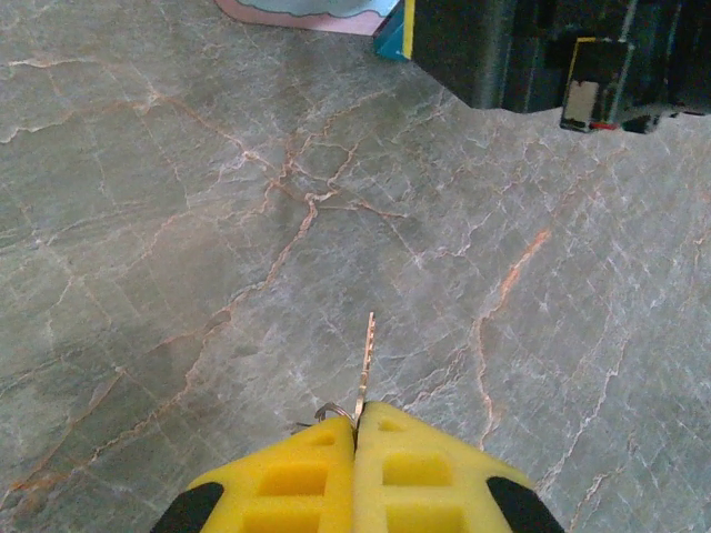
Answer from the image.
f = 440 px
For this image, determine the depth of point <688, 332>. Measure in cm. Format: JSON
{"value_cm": 27.8}
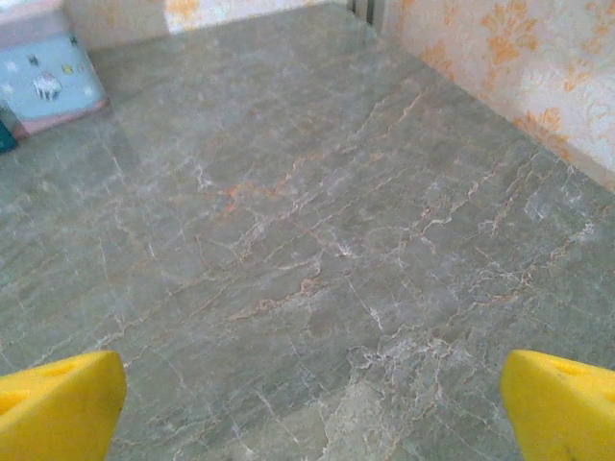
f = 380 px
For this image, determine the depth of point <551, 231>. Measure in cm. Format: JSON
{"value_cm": 20.9}
